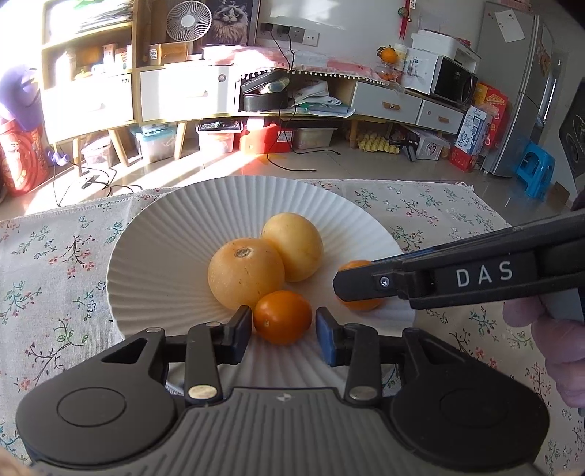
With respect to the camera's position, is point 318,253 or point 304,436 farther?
point 318,253

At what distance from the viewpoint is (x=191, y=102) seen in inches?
34.35

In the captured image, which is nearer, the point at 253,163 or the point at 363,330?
the point at 363,330

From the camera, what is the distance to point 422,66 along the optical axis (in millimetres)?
1117

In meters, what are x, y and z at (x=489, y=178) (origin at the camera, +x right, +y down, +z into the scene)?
(1.568, -0.549, 1.590)

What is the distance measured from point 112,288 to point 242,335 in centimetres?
8.7

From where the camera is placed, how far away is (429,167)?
1.393 m

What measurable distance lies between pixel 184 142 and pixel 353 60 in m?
0.911

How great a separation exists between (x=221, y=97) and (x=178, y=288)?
3.168 feet

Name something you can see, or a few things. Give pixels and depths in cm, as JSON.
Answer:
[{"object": "plate", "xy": [154, 264], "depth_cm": 17.4}, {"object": "small orange", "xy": [282, 317], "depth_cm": 14.5}]

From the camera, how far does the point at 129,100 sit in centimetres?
75.9

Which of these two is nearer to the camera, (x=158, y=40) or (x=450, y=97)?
(x=158, y=40)

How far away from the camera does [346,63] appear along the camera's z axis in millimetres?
1021

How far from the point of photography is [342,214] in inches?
9.41

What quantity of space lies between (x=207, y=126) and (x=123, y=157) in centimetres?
36.8

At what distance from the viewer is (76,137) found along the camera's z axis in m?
0.754

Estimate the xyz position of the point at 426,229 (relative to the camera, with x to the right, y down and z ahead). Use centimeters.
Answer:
(17.6, -2.7, 30.5)

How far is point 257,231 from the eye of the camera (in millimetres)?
235
